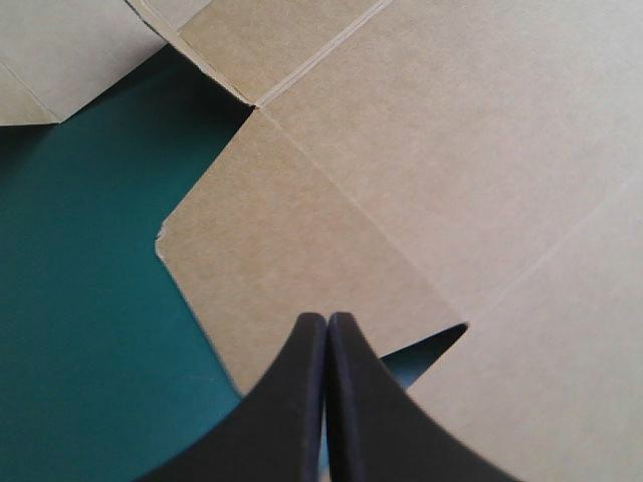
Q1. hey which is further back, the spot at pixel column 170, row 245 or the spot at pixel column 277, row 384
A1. From the camera's viewpoint, the farther of the spot at pixel column 170, row 245 and the spot at pixel column 277, row 384 is the spot at pixel column 170, row 245.

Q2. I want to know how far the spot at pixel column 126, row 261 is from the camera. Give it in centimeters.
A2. The depth of the spot at pixel column 126, row 261 is 27.0 cm.

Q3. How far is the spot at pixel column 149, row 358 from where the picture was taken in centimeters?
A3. Along the camera's viewing axis, the spot at pixel column 149, row 358 is 23.9 cm out.

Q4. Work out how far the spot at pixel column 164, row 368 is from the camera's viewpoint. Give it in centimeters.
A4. The z-distance from the camera to the spot at pixel column 164, row 368 is 23.7 cm.

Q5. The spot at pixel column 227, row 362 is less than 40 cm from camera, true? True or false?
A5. true

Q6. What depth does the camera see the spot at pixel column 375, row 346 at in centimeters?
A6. The spot at pixel column 375, row 346 lies at roughly 24.1 cm from the camera.

